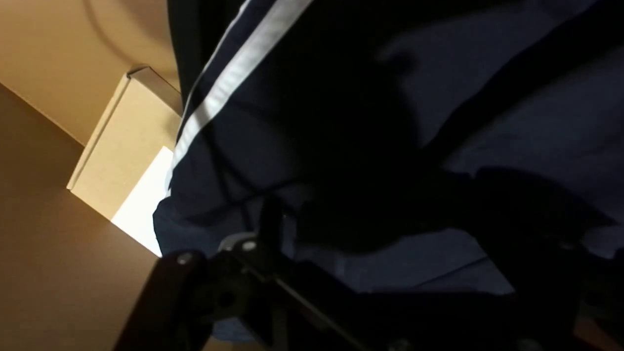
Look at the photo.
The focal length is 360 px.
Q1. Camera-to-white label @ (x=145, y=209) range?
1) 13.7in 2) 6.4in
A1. 1)

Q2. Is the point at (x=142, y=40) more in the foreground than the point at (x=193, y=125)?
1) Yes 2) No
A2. 2)

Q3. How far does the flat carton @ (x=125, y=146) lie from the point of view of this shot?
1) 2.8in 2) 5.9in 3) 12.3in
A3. 3)

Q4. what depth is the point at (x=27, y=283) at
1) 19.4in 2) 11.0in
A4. 2)

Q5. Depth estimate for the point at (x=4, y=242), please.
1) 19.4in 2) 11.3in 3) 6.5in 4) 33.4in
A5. 2)

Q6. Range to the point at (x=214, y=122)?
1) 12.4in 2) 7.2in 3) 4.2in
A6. 2)

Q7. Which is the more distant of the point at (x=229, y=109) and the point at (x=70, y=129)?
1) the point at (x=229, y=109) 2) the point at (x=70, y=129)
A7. 2)

